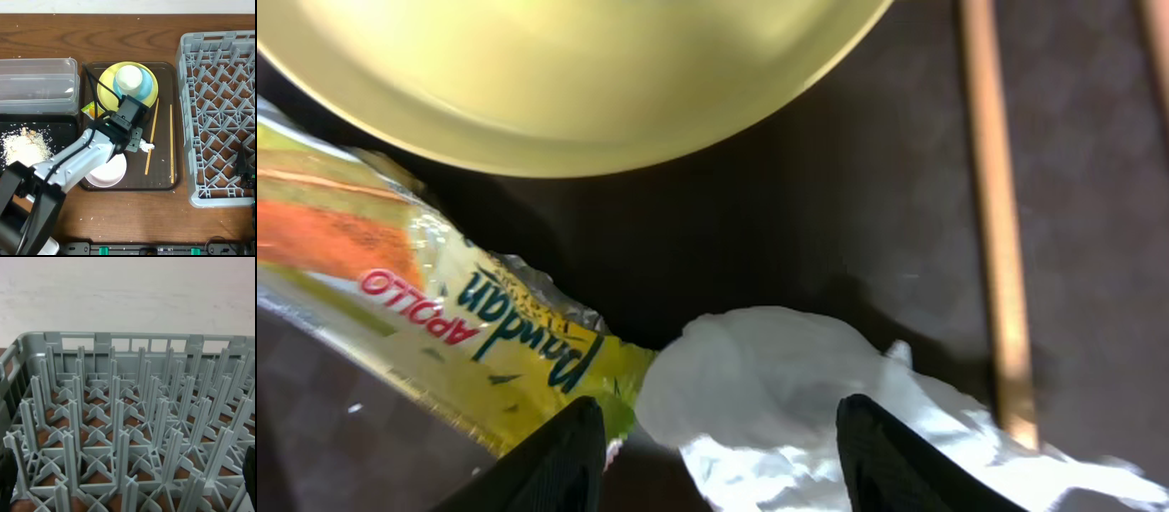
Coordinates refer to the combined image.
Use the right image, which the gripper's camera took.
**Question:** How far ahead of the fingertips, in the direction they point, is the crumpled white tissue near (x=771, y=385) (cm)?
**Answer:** Around 0.9 cm to go.

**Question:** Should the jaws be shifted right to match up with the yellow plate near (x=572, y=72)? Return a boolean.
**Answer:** False

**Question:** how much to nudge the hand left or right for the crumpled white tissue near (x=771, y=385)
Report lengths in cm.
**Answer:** From here, 1.3 cm to the right.

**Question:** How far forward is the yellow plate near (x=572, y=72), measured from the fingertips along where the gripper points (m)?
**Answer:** Roughly 0.060 m.

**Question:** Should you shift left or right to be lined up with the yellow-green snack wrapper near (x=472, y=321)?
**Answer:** Easy: left.

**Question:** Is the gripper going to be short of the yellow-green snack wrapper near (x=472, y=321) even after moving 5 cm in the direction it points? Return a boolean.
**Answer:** False

